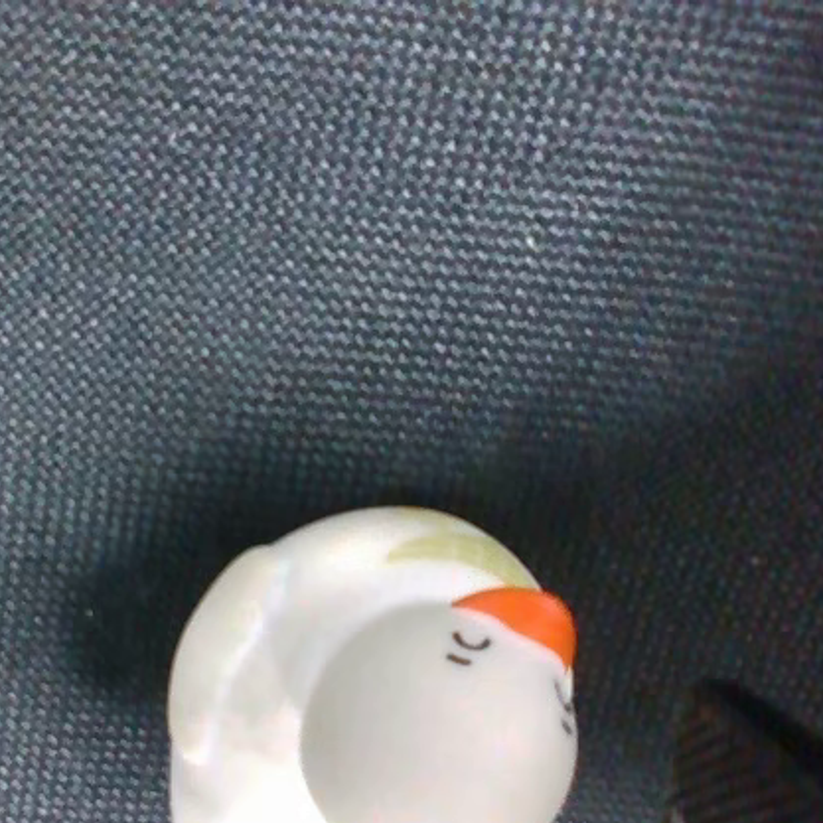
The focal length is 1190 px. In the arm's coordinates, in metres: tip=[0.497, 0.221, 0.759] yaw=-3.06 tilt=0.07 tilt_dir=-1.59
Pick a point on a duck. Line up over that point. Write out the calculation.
Duck: at (372, 733)
Where the gripper would land: (306, 772)
Offset right in the picture ≈ 0.006 m
Offset up in the picture ≈ 0.009 m
Picture right, in the arm's axes = (cos(yaw), sin(yaw)) = (cos(-3.06), sin(-3.06)) = (-0.997, -0.082)
Picture up, in the arm's axes = (-sin(yaw), cos(yaw)) = (0.082, -0.997)
Move = offset right * picture right + offset up * picture up = 0.006 * (-0.997, -0.082) + 0.009 * (0.082, -0.997) = (-0.005, -0.009) m
New position = tip + move = (0.497, 0.221) + (-0.005, -0.009) = (0.492, 0.212) m
Distance to move = sqrt((-0.005)^2 + (-0.009)^2) = 0.010 m
Lined up before the move (within 0.02 m)? 0.010 < 0.02, so yes
